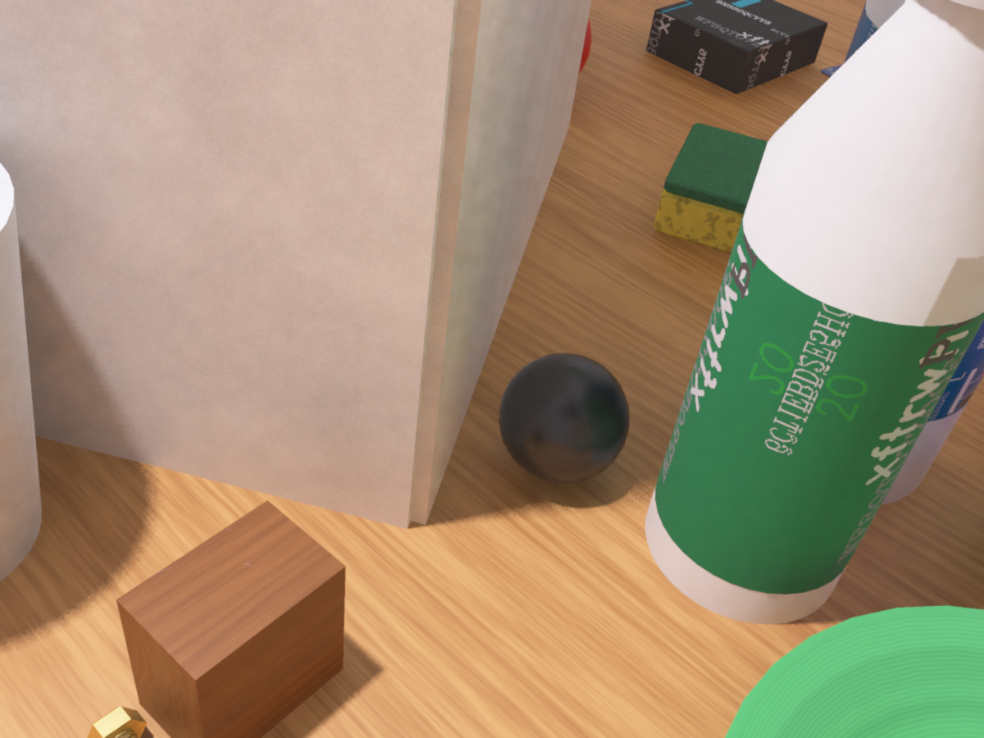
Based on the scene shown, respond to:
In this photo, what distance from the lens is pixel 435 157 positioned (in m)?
0.224

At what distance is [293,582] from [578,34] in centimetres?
31.2

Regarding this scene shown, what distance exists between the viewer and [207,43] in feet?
0.716

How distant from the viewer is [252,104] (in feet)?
0.740

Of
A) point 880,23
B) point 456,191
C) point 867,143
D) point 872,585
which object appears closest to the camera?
point 867,143

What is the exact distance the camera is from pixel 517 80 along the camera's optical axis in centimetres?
28.3

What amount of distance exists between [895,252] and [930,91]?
0.033 m

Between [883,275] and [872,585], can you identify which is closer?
[883,275]

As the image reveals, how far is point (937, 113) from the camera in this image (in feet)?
0.663

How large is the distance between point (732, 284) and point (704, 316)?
0.164 m

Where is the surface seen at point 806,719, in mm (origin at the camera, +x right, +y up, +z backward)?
(81, -91, -255)

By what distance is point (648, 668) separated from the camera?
28.0cm

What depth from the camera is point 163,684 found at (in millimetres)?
231

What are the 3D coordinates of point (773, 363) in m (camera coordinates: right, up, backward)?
(0.069, 0.001, -0.241)

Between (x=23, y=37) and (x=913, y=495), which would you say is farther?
(x=913, y=495)

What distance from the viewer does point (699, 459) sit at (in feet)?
0.902

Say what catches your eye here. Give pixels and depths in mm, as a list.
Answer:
- ball (564, 418): 302 mm
- block (236, 629): 223 mm
